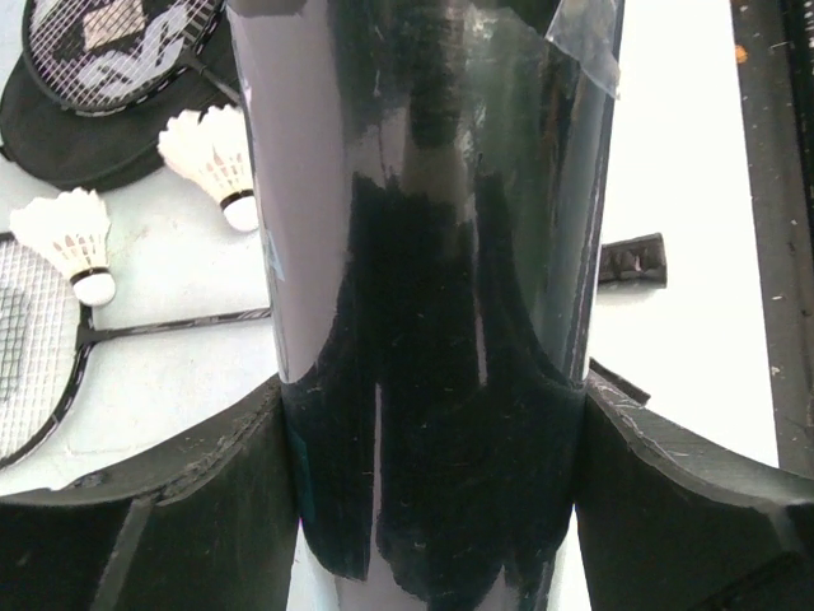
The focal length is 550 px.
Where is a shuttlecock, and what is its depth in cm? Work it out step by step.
Location: (62, 223)
Endpoints: (53, 264), (105, 210)
Size in the image = √((105 - 53)² + (264 - 210)²) = 75 px
Actual size ≈ 5.4 cm
Depth = focal length × actual size / size in the image = 550 × 5.4 / 75 = 39.6 cm
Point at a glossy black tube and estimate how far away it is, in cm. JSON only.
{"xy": [425, 115], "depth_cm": 7.0}
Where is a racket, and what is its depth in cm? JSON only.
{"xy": [3, 336], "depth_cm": 44.1}
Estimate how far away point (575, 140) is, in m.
0.077
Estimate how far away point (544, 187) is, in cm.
7.7
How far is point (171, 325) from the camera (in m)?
0.398
